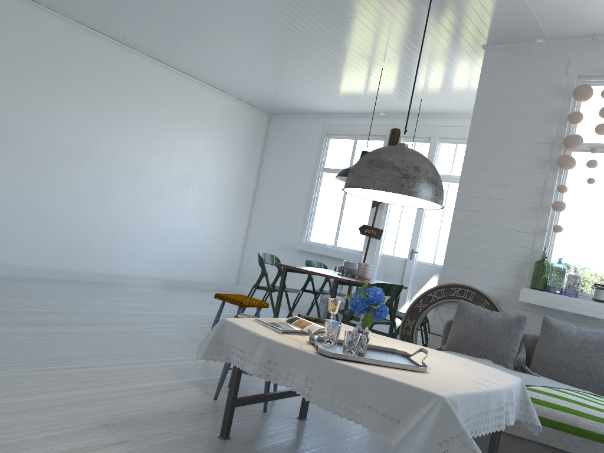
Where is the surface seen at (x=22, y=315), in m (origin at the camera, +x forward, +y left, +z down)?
(5.11, 2.73, 0.78)

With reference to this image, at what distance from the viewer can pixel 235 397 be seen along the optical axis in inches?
123

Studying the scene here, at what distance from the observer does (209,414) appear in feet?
11.4

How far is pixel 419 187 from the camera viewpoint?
280 centimetres

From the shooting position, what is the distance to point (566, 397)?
12.0 feet

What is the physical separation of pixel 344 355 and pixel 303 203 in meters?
7.44

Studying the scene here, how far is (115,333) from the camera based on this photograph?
514 cm

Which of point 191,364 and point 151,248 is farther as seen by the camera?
point 151,248

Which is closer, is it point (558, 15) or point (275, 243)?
point (558, 15)

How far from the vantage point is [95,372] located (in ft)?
12.6

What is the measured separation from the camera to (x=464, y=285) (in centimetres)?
535

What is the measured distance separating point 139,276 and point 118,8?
13.8ft

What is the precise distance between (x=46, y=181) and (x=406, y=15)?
5.34 metres

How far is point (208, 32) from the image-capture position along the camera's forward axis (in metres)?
6.78

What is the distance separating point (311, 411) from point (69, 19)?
6411 mm

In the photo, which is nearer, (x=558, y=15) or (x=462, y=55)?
(x=558, y=15)

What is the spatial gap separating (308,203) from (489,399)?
741 centimetres

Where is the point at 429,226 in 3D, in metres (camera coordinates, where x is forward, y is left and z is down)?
(8.33, -2.03, -0.16)

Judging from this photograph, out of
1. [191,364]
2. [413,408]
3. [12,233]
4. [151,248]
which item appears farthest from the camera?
[151,248]

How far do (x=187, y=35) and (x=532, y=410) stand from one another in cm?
620

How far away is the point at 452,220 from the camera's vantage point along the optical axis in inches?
220

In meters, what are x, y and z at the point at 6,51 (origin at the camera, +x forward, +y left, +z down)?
(6.78, 3.82, -2.40)

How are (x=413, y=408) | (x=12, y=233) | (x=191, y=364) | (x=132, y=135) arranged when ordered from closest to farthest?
(x=413, y=408) < (x=191, y=364) < (x=12, y=233) < (x=132, y=135)
